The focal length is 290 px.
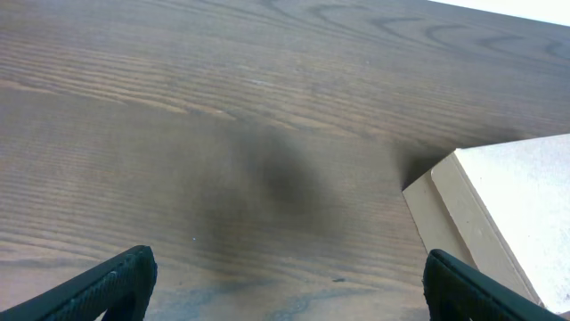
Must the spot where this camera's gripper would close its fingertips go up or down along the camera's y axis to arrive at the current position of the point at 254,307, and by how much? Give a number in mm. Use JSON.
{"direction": "down", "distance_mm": 103}

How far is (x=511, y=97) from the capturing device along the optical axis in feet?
1.495

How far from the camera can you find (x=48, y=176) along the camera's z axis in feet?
0.992

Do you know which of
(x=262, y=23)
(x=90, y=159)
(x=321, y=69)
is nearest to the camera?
(x=90, y=159)

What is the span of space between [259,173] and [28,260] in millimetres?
232

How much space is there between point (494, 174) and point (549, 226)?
5.6cm

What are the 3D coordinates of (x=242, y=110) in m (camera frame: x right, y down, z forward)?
(-0.058, -0.067, 0.376)

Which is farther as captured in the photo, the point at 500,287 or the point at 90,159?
the point at 90,159

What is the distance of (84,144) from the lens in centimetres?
32.5

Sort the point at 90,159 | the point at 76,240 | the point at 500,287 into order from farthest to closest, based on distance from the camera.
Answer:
1. the point at 90,159
2. the point at 76,240
3. the point at 500,287

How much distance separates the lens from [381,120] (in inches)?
15.67

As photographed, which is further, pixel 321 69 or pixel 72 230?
pixel 321 69

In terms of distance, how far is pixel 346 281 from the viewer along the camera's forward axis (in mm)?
291

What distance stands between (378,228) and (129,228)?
0.263 metres

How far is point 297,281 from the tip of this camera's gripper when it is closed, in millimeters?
208

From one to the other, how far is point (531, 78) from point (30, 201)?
722 millimetres

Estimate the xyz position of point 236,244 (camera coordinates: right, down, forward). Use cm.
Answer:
(-5.2, 8.5, 29.5)

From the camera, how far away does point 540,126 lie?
43.3 cm

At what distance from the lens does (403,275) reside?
30.1 centimetres

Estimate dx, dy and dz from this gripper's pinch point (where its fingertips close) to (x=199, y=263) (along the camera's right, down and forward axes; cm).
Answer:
(-8.4, 6.6, 18.6)

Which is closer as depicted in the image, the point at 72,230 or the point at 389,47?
the point at 72,230

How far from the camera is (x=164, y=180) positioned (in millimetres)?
317

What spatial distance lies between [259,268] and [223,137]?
0.158m

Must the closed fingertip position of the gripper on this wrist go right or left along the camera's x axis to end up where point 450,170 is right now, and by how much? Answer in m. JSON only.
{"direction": "right", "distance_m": 0.151}

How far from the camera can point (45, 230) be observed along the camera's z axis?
10.91 inches

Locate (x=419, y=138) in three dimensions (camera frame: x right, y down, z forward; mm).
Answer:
(179, -31, 392)

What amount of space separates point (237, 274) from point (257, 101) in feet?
0.714
